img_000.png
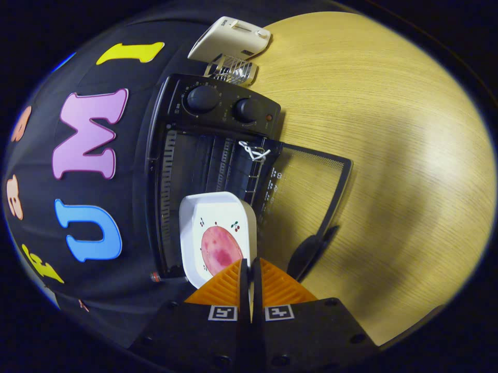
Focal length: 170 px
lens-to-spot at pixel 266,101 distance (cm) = 21.2
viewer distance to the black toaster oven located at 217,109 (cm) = 17.6
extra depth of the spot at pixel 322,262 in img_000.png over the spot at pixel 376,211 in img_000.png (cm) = 5.7
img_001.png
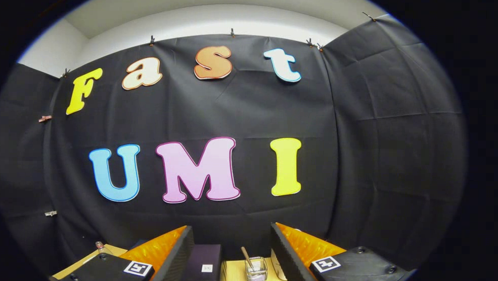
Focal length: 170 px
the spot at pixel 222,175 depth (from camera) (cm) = 67.3
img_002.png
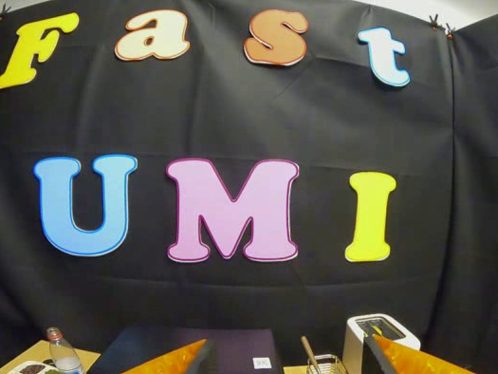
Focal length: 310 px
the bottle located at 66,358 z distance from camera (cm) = 44.0
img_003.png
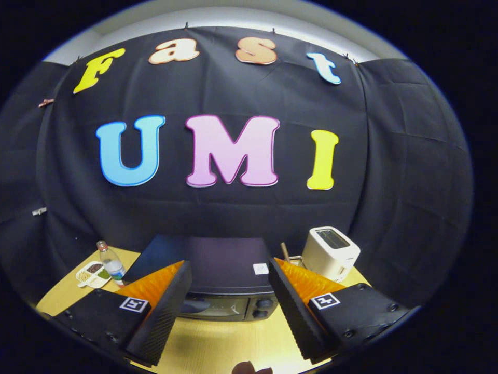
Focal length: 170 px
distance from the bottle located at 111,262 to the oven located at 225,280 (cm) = 33.9
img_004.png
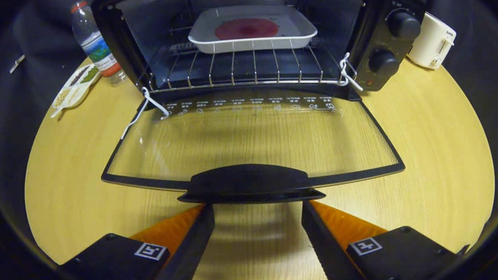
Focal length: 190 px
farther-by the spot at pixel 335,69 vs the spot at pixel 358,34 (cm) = 5.0
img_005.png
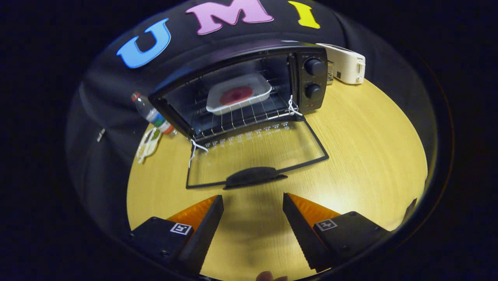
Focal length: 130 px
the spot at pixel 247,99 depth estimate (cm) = 22.5
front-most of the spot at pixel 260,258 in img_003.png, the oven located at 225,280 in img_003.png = oven located at 225,280 in img_003.png
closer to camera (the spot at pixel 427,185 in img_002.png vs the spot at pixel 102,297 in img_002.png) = spot at pixel 102,297 in img_002.png
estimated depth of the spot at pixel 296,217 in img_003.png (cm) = 73.2
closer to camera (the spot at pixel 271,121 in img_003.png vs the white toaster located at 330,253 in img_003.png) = white toaster located at 330,253 in img_003.png
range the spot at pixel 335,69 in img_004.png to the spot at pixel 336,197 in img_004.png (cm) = 16.1
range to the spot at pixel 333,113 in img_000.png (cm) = 19.8
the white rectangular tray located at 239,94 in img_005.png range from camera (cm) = 24.6
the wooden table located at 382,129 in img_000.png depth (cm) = 14.5
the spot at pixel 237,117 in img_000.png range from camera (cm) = 19.7
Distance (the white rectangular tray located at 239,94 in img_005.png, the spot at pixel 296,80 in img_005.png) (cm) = 12.1
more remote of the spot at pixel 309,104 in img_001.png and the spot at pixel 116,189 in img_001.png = spot at pixel 309,104 in img_001.png
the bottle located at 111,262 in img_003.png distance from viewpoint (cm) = 30.6
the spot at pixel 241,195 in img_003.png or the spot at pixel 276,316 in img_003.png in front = spot at pixel 276,316 in img_003.png
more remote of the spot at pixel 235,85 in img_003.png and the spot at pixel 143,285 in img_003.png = spot at pixel 235,85 in img_003.png
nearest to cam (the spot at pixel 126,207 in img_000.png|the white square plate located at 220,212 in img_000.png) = white square plate located at 220,212 in img_000.png
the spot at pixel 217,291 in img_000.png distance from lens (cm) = 8.8
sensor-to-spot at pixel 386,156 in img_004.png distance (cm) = 18.6
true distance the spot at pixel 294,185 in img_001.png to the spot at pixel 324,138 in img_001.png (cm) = 31.5
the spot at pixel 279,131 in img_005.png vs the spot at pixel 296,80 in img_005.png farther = spot at pixel 279,131 in img_005.png
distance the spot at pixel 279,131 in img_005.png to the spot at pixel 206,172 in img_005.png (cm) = 19.5
